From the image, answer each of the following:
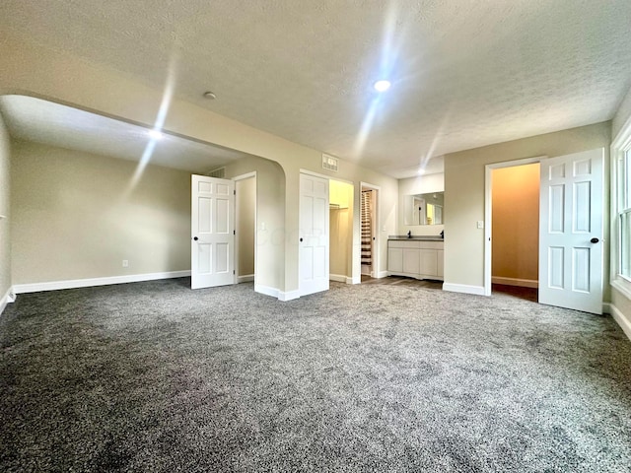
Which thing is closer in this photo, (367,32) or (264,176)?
(367,32)

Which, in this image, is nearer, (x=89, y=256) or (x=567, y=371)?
(x=567, y=371)

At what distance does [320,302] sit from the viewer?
12.8ft

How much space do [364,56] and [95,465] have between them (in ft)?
9.36

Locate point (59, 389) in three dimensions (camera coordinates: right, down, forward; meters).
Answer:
(-1.61, 0.96, 1.70)

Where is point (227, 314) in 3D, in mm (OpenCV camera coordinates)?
(-1072, 952, 3287)

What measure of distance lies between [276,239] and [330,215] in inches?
74.3

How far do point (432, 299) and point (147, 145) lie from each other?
16.9 ft

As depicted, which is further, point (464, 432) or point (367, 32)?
point (367, 32)

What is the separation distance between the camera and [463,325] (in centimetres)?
290

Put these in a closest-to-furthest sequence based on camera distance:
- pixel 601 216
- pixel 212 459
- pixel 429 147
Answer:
pixel 212 459 → pixel 601 216 → pixel 429 147

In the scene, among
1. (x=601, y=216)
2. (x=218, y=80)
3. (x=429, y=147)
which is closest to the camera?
(x=218, y=80)

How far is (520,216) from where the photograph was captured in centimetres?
518

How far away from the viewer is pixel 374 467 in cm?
113

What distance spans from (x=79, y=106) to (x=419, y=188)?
606cm

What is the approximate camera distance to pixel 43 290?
14.6 feet

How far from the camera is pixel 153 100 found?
2.56 m

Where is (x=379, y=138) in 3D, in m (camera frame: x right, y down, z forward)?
(0.91, -1.40, 3.87)

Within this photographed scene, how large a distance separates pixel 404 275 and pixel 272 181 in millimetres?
3651

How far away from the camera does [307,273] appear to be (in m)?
4.45

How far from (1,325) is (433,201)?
280 inches

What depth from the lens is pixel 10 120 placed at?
3504mm

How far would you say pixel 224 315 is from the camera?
3.25 meters
